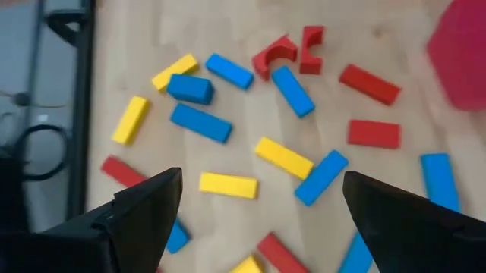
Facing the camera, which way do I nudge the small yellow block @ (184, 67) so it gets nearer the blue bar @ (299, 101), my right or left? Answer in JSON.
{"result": "left"}
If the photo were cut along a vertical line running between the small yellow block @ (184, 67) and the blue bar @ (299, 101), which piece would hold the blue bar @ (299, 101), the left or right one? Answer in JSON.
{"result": "right"}
